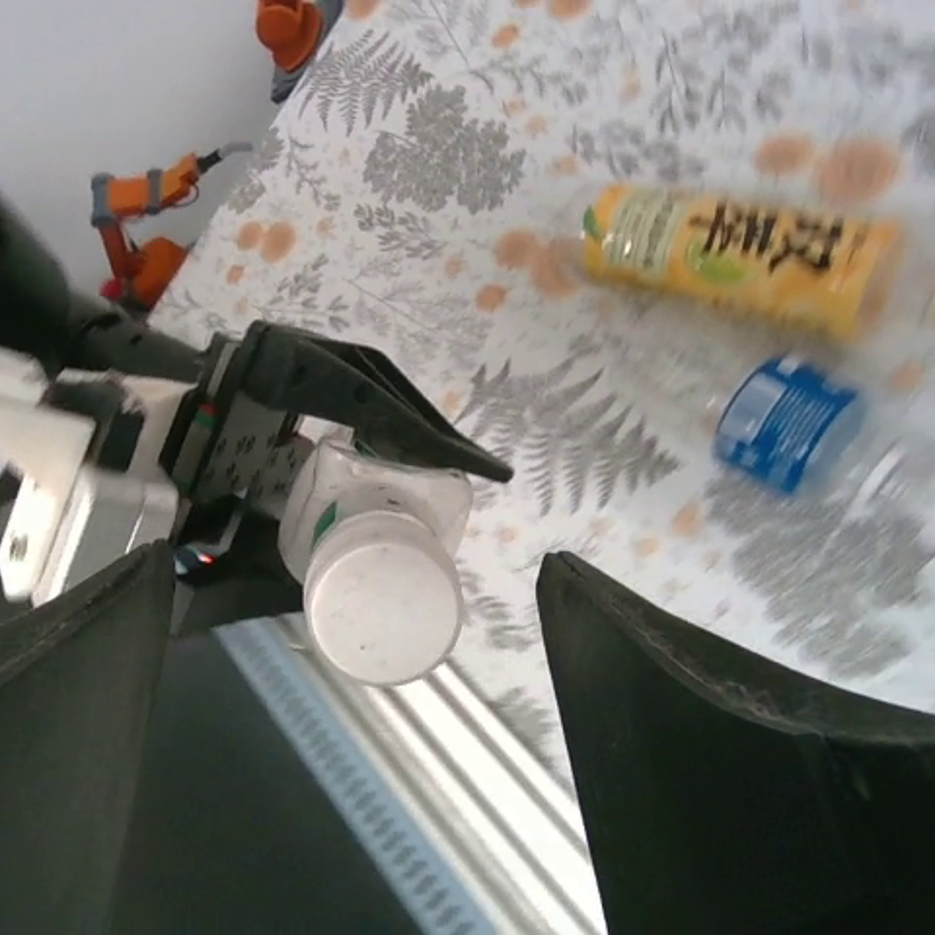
**Taking the yellow bottle as the reference, is the white cap at pixel (x=384, y=602) farther or closer from the camera's point of view?**
Closer.

**Which way must the yellow bottle move to be centred horizontally in the photo, right or left?**
Left.

**Down or up in the picture: which way must the yellow bottle go to end up at the white cap at pixel (x=384, y=602)?**
Down.

**Which way along the image's horizontal axis does the yellow bottle need to go to meet the white cap at pixel (x=384, y=602)? Reply with left or right.**
Left.

